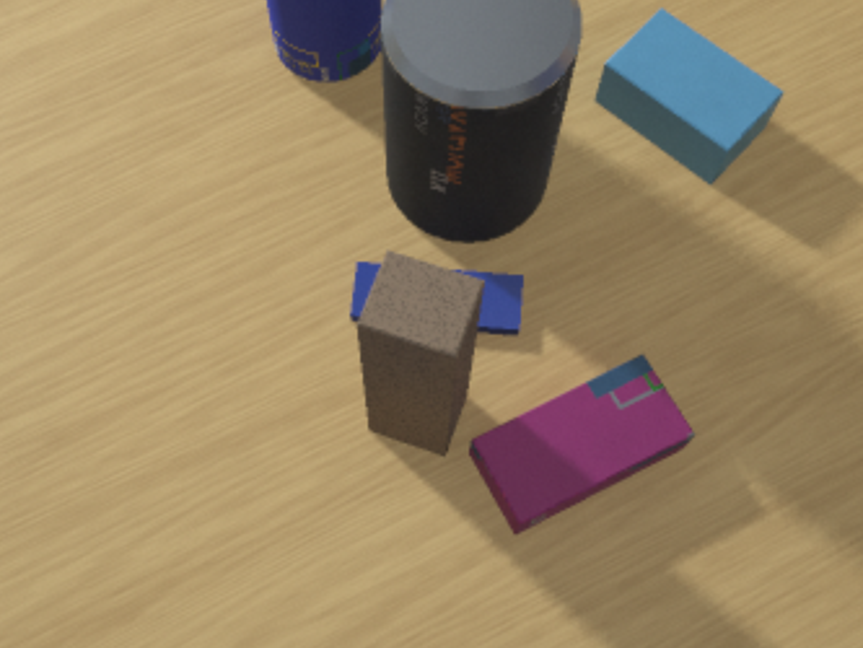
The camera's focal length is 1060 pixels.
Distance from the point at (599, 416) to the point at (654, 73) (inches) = 6.3 inches
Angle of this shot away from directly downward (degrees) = 24 degrees
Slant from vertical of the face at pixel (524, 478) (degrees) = 90 degrees
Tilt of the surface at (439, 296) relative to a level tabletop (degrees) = 0 degrees
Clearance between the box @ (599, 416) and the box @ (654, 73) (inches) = 3.9 inches
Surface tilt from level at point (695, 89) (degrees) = 0 degrees
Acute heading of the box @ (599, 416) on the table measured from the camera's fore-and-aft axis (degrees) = 59 degrees
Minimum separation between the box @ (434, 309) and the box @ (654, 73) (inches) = 5.9 inches
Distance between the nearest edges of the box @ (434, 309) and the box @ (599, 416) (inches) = 0.3 inches
